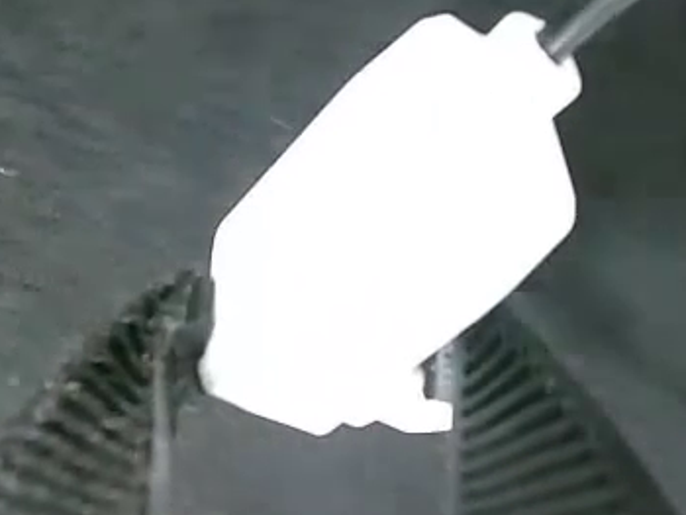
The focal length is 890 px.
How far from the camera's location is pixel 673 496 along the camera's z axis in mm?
182

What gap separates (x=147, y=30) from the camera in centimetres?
12.7

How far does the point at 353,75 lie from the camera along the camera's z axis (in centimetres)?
12.8

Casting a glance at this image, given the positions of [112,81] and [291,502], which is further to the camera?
[291,502]

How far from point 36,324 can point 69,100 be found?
5.1 centimetres

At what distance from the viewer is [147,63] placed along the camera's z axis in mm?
130

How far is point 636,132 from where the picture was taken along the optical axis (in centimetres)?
13.0

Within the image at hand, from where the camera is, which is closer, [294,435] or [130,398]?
[130,398]

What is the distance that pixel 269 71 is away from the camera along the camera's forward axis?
0.13m

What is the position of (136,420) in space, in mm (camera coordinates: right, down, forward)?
(-23, 18, 100)

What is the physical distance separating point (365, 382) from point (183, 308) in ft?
0.09

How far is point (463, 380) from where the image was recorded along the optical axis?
0.359ft

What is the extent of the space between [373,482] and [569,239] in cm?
7.3

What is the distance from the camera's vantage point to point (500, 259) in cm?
11.2

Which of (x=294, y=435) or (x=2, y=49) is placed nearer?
(x=2, y=49)

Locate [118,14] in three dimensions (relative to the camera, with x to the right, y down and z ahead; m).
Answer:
(-0.032, -0.035, 0.126)

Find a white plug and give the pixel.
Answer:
(394, 220)

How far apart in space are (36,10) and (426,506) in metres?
0.13
